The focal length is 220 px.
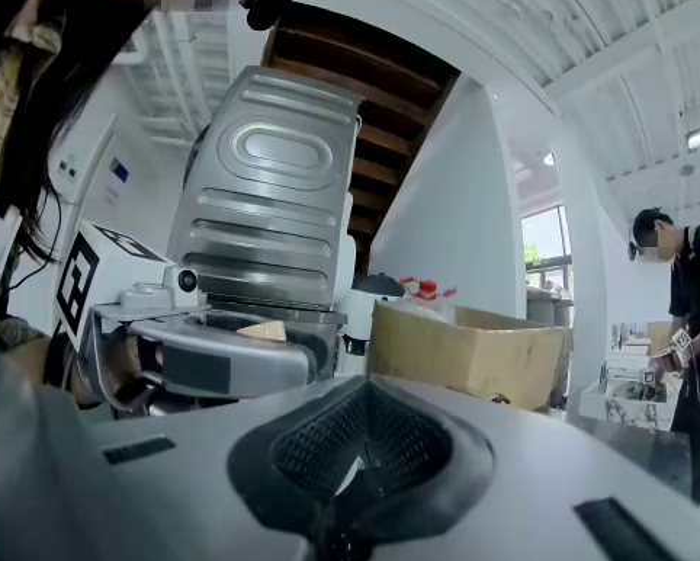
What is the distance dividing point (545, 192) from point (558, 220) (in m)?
0.871

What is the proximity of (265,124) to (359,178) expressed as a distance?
1.232 m

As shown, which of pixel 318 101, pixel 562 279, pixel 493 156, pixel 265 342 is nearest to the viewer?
pixel 265 342

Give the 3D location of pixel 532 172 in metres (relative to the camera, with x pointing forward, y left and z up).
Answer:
(3.991, -4.485, 2.677)

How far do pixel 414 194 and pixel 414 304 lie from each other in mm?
1211

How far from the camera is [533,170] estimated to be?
392.1 cm

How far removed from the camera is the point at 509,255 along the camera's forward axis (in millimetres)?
852

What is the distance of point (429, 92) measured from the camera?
1.173 meters

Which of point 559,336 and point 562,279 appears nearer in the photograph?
point 559,336

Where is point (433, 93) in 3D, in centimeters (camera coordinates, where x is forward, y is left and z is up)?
(117.7, -56.4, 132.3)

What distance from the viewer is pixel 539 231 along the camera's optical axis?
16.299 feet

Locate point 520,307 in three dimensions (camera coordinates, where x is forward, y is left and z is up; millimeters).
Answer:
(810, -757, -130)

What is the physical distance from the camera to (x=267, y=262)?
1.902 feet

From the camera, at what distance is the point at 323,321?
613 mm

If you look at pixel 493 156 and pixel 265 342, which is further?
pixel 493 156

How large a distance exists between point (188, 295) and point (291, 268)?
0.447m

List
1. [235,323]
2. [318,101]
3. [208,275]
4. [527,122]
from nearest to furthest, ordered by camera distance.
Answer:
[235,323], [208,275], [318,101], [527,122]

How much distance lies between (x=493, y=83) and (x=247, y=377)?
1868 mm

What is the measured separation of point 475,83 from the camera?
1037 millimetres

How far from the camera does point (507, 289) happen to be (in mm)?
846

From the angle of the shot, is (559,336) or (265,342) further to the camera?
(559,336)

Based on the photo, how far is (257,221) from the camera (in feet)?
1.880

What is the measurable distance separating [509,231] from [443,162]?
76.8 centimetres
